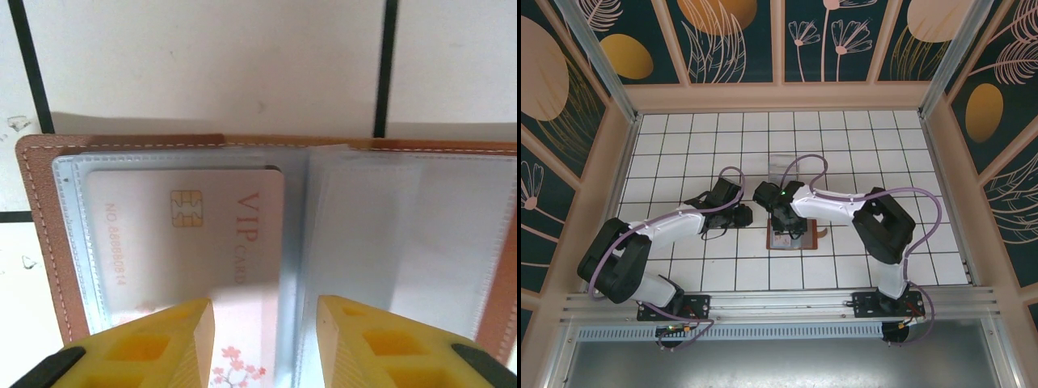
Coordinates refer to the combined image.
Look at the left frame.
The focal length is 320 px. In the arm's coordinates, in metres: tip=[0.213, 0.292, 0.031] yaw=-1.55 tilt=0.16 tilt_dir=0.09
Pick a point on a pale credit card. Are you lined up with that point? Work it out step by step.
Pale credit card: at (186, 234)
Spot straight below the gripper: (265, 296)
Gap right in the image ≈ -0.023 m
Gap up in the image ≈ 0.022 m
Image right, in the arm's axes = (cos(yaw), sin(yaw)) = (cos(-1.55), sin(-1.55)) = (0.021, -1.000)
Image up, in the arm's axes = (-sin(yaw), cos(yaw)) = (1.000, 0.021)
Move = gap right * image right + gap up * image up = -0.023 * (0.021, -1.000) + 0.022 * (1.000, 0.021) = (0.022, 0.023) m
Goal = tip + move = (0.213, 0.292) + (0.022, 0.023) = (0.235, 0.315) m
Distance to move = sqrt(0.022^2 + 0.023^2) = 0.032 m
Lined up (within 0.02 m)? 0.032 >= 0.02, so no
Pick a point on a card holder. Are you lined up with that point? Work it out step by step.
Card holder: at (40, 234)
Spot straight below the gripper: (265, 296)
Gap right in the image ≈ -0.070 m
Gap up in the image ≈ 0.020 m
Image right, in the arm's axes = (cos(yaw), sin(yaw)) = (cos(-1.55), sin(-1.55)) = (0.021, -1.000)
Image up, in the arm's axes = (-sin(yaw), cos(yaw)) = (1.000, 0.021)
Move = gap right * image right + gap up * image up = -0.070 * (0.021, -1.000) + 0.020 * (1.000, 0.021) = (0.019, 0.070) m
Goal = tip + move = (0.213, 0.292) + (0.019, 0.070) = (0.232, 0.362) m
Distance to move = sqrt(0.019^2 + 0.070^2) = 0.073 m
Lined up (within 0.02 m)? 0.073 >= 0.02, so no
